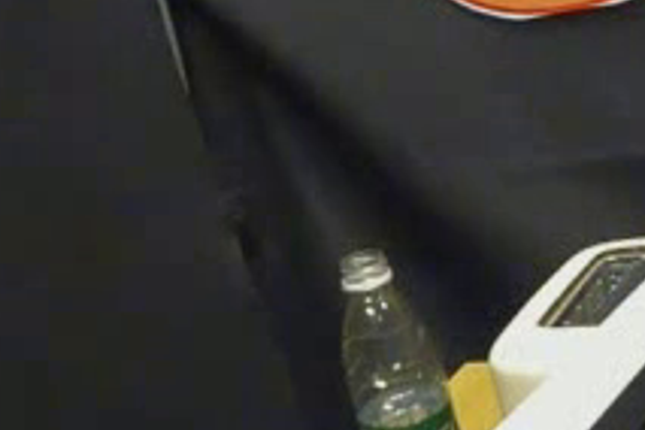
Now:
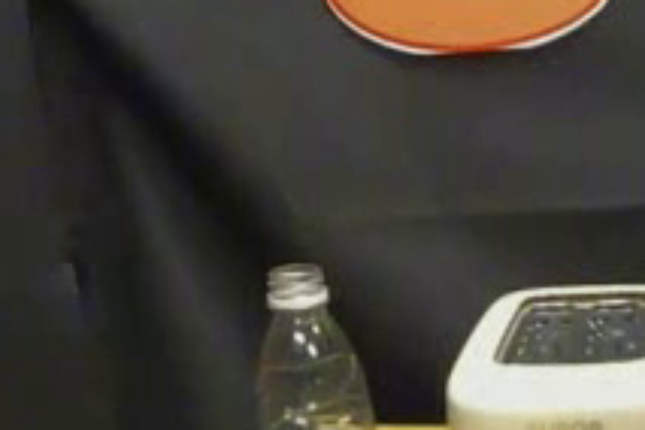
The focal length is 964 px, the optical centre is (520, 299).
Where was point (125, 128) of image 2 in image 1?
[270, 112]
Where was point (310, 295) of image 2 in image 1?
[375, 277]
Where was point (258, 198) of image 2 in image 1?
[395, 162]
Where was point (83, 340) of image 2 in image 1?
[256, 300]
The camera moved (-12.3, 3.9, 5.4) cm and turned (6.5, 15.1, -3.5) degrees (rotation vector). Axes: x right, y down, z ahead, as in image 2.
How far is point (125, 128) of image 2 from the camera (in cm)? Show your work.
Match in image 1: (270, 112)
Lens distortion: too large to triangulate
Depth ~ 78.6 cm
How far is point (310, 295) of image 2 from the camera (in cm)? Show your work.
Match in image 1: (375, 277)
Lens distortion: small
Corrected for the turn = (375, 277) rotated by (-6.5, -15.1, 3.5) degrees = (95, 372)
Shift in x = 95 - 310 = -215 px
Pixels from centre = 95 - 520 = -425 px
Depth = (focal length * move right - pixels from centre * move ahead) / shift = (964 * (-12.3) - (-425) * 5.4) / (-215) = (-11857.2 - (-2295)) / (-215) = -9562.2 / (-215) = 44.5 cm
